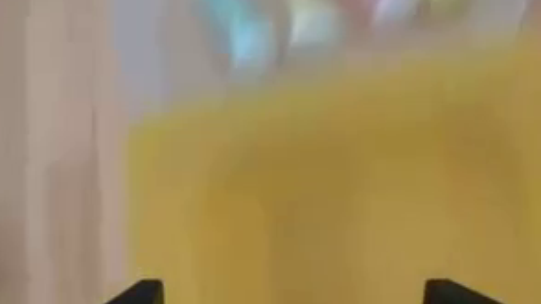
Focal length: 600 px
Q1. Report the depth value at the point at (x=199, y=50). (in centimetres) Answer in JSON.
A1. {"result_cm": 34.9}

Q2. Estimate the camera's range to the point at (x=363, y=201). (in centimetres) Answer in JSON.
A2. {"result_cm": 30.1}

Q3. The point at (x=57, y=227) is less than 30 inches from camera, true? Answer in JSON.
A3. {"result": true}

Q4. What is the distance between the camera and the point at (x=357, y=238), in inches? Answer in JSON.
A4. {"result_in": 11.6}

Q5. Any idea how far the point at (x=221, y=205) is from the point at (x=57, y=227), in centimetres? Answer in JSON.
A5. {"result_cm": 9.7}

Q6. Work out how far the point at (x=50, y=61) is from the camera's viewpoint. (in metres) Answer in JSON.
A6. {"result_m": 0.369}

